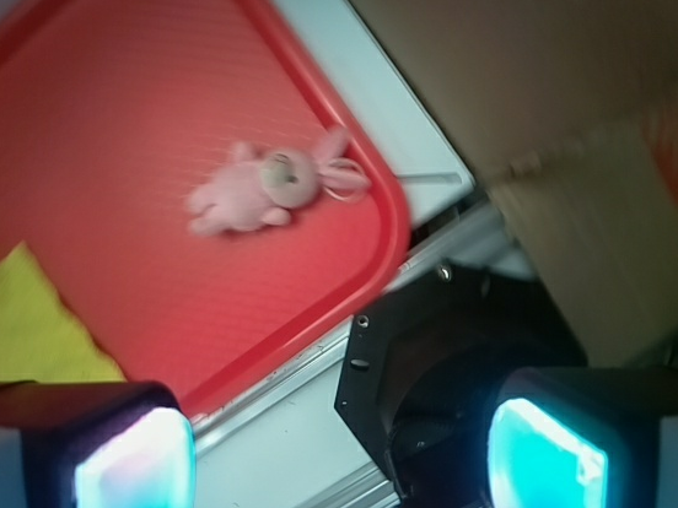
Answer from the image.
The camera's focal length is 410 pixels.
Prompt: what is distance of the pink bunny at (269, 190) to the camera
Response: 238 mm

Prompt: What distance is there between the red tray at (114, 97) and the pink bunny at (269, 190)?
Response: 134 mm

Prompt: Camera distance of the red tray at (114, 97)?
Response: 265 mm

